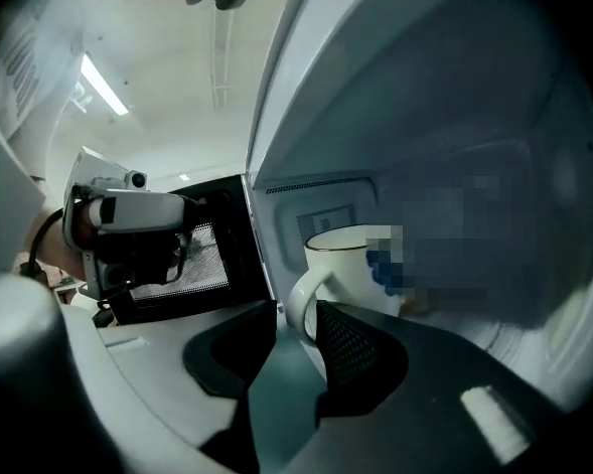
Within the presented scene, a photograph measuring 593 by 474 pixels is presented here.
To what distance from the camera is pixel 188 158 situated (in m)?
2.323

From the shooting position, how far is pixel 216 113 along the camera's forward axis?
2207 mm

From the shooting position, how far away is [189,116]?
2.029 metres

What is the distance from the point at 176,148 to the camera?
216.5cm

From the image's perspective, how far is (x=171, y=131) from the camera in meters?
2.004

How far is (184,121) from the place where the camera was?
2028mm

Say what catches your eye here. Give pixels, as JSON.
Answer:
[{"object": "white cup", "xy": [354, 266]}]

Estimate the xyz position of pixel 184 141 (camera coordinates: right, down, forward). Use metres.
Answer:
(-2.113, -1.779, 2.180)

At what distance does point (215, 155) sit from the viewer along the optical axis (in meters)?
2.494

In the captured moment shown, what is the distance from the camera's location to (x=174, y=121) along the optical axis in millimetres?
1954

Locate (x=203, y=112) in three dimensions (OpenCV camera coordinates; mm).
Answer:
(-1766, -2348, 2101)
